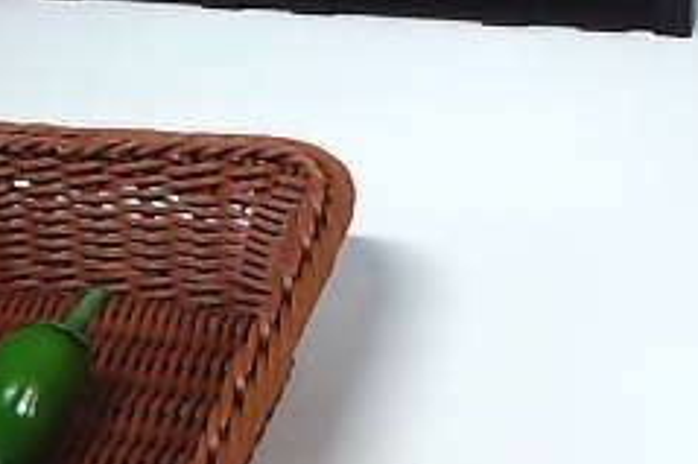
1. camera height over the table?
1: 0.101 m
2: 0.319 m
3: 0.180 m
2
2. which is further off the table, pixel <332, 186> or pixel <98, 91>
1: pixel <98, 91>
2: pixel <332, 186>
2
